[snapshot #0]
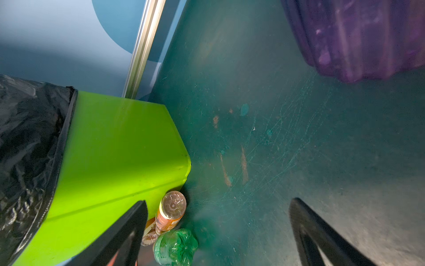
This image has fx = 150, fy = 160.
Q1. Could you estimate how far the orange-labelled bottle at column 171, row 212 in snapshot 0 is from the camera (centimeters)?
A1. 31.4 centimeters

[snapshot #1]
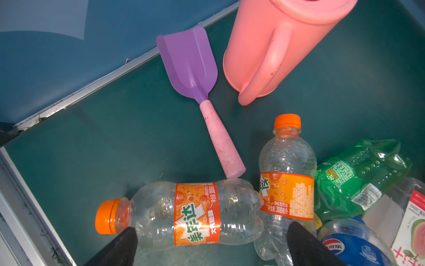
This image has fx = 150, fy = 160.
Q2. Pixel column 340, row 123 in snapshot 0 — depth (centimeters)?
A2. 15.6 centimeters

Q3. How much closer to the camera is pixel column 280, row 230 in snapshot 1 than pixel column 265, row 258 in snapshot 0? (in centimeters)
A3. 6.4 centimeters

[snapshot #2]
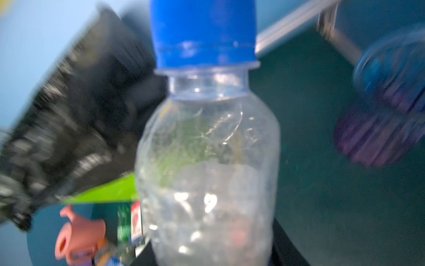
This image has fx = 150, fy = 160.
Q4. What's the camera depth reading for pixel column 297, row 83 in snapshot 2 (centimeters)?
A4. 42.7 centimeters

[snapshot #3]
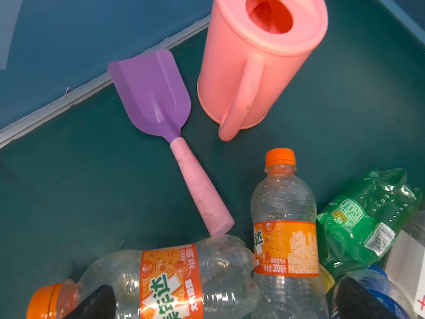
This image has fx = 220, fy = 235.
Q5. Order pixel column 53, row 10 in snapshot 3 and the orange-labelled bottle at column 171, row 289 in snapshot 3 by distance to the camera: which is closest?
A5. The orange-labelled bottle at column 171, row 289 in snapshot 3

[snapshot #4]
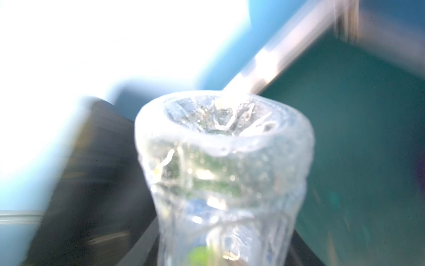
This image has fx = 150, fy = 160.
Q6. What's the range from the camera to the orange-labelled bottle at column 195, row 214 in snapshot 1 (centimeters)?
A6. 13.4 centimeters

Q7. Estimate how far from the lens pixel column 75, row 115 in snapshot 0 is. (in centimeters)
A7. 26.9 centimeters

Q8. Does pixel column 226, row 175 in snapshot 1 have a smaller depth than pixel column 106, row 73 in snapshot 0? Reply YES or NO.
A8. YES

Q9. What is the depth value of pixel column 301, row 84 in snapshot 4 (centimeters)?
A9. 39.4 centimeters

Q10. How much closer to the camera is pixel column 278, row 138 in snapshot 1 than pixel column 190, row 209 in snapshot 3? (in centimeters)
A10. 5.0 centimeters

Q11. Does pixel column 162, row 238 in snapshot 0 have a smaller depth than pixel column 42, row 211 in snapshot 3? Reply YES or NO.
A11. NO

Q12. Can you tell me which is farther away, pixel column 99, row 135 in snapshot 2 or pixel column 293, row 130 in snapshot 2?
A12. Pixel column 293, row 130 in snapshot 2

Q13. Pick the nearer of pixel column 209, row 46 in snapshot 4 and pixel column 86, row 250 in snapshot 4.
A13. Pixel column 86, row 250 in snapshot 4

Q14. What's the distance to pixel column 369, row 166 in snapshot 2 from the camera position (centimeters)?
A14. 29.1 centimeters

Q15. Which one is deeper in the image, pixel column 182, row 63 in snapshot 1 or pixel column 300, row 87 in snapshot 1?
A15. Pixel column 300, row 87 in snapshot 1

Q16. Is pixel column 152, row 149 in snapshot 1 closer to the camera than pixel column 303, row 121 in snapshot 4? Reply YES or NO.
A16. YES

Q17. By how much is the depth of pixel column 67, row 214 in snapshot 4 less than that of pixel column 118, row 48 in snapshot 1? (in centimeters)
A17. 8.0 centimeters

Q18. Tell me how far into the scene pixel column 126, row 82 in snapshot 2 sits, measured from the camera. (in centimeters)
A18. 21.4 centimeters

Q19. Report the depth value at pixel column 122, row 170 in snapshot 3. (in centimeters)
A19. 22.8 centimeters

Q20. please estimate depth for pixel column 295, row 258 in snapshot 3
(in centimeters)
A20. 17.2 centimeters

